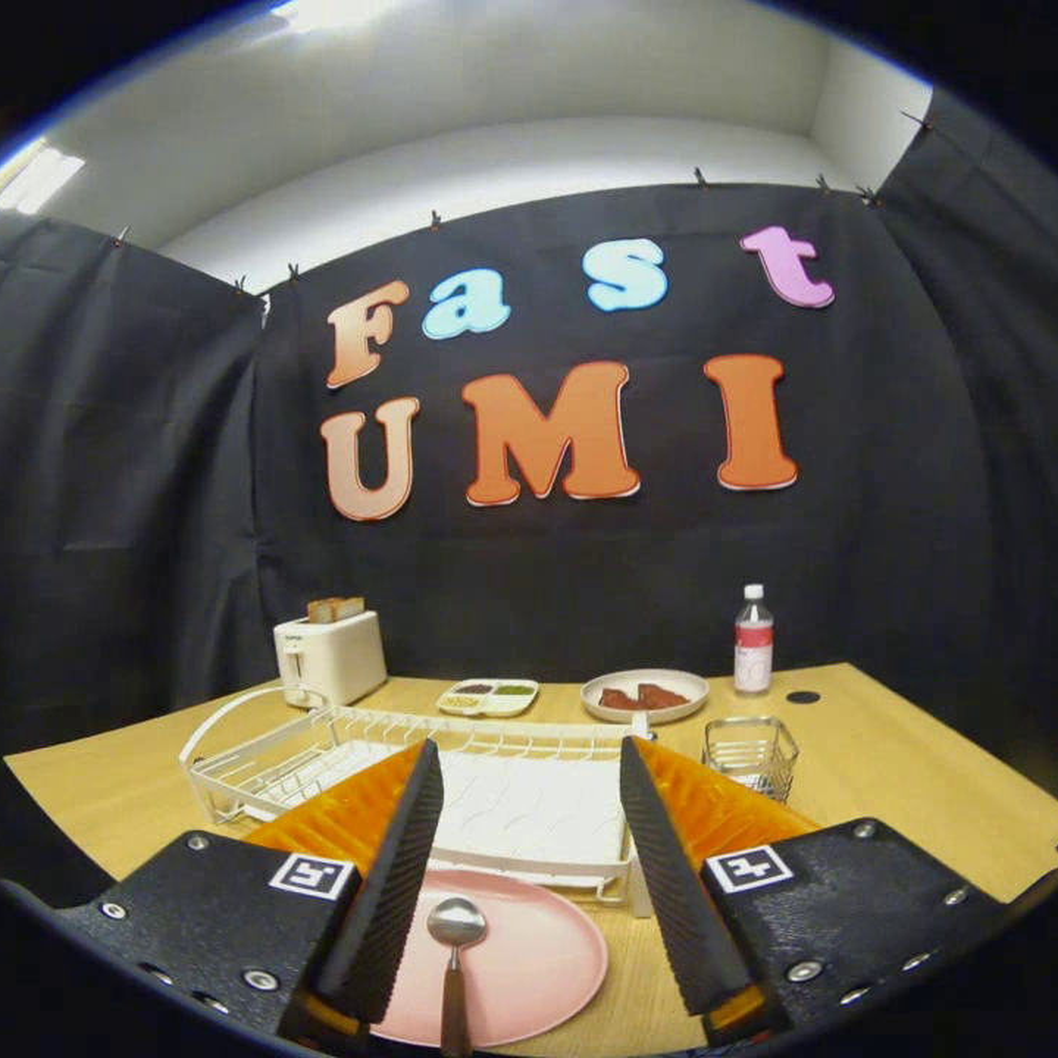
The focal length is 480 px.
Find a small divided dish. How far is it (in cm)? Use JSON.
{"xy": [487, 697], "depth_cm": 72.4}
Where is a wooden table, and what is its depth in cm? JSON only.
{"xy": [891, 781], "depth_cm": 29.7}
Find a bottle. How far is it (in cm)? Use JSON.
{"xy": [751, 641], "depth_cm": 62.5}
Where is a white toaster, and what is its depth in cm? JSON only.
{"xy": [328, 654], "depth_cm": 68.3}
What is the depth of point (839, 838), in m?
0.060
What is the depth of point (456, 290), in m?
0.983
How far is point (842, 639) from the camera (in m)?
0.733
